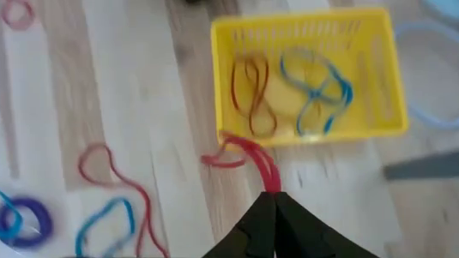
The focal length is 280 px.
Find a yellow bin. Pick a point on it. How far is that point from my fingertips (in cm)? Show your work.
Where the fingertips would meet: pixel (273, 203), depth ≈ 10.9 cm
Yellow bin: pixel (346, 34), depth ≈ 26.4 cm
Forward = object depth - fingertip depth = 26.4 - 10.9 = 15.5 cm
Right of the fingertips ≈ 8.4 cm
Down from the fingertips ≈ -13.4 cm
Straight-line distance = sqrt(forward^2 + right^2 + down^2) = sqrt(15.5^2 + 8.4^2 + (-13.4)^2) = 22.1 cm
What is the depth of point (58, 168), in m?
0.28
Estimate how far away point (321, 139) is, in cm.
22.0
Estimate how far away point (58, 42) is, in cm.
30.1
